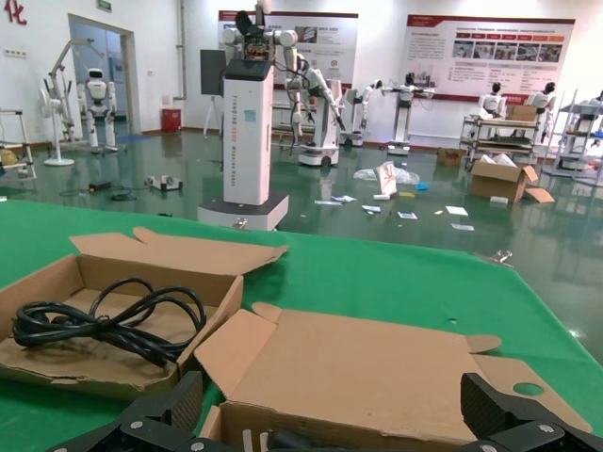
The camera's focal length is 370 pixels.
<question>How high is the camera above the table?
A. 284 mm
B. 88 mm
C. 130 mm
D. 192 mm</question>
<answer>A</answer>
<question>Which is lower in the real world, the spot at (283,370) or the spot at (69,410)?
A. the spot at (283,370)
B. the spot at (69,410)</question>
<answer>B</answer>
